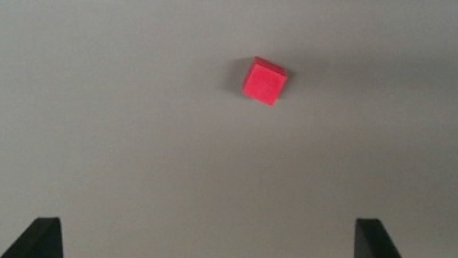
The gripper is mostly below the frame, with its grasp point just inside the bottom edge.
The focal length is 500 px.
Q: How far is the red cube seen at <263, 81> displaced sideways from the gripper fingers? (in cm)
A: Right: 3.3 cm.
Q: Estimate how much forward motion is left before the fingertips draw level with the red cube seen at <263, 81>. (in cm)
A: 36.0 cm.
